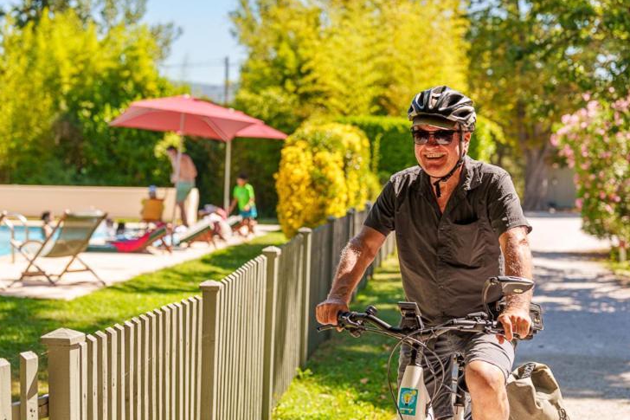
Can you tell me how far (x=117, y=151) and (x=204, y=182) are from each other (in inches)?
111

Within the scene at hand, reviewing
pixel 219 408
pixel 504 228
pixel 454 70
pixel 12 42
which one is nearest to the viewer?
pixel 504 228

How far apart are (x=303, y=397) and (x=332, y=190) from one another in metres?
9.09

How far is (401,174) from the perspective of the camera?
4.12 metres

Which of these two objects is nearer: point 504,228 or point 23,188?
point 504,228

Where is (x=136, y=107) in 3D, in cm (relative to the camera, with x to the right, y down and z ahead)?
(-345, -197, 1840)

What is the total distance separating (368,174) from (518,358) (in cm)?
1059

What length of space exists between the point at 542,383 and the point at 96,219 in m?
8.62

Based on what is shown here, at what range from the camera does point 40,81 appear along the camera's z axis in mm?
30461

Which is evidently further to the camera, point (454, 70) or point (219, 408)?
point (454, 70)

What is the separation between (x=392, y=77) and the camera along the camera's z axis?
25.5 m

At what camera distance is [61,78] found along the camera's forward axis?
30.8m

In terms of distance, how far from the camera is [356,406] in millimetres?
7091

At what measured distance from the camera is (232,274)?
5.24 m

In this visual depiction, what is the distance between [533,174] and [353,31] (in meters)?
26.1

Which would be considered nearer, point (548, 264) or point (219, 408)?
point (219, 408)

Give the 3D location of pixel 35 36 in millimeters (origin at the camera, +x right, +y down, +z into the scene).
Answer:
(-9403, -5835, 32125)

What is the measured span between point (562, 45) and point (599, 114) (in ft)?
16.2

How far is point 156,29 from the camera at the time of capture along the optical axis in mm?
66937

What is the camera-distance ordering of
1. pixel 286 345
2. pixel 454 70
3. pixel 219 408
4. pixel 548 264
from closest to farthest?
pixel 219 408
pixel 286 345
pixel 548 264
pixel 454 70

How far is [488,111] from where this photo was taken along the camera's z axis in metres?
43.0

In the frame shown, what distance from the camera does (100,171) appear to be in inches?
1171

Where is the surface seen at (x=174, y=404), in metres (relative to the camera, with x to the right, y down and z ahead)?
(-0.62, 0.86, 4.25)
